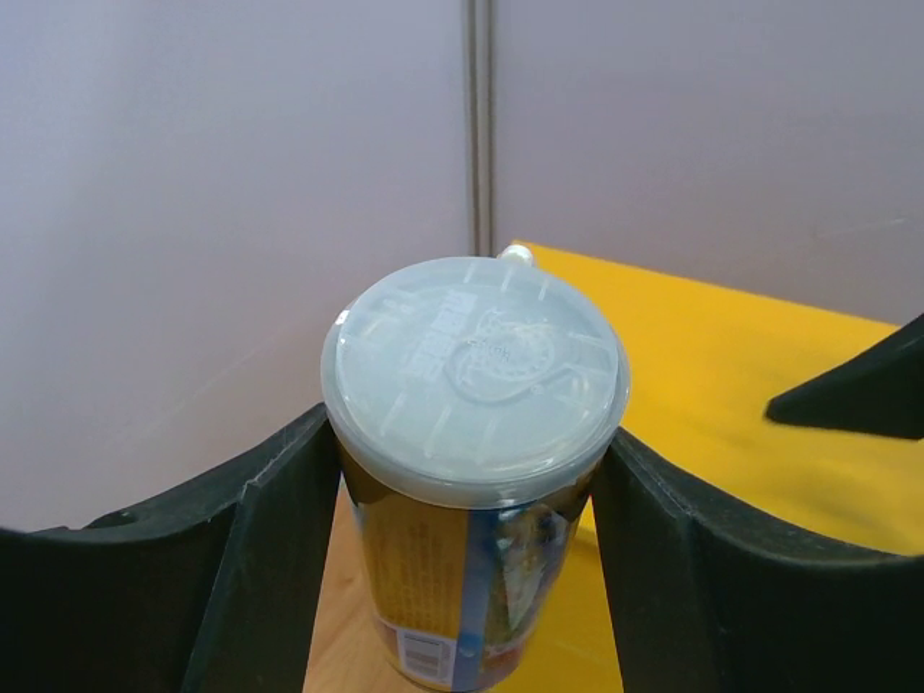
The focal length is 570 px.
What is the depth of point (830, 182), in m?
0.550
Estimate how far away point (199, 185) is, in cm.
44.5
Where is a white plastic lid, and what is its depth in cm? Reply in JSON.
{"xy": [477, 376], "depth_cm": 11.4}
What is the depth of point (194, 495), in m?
0.085
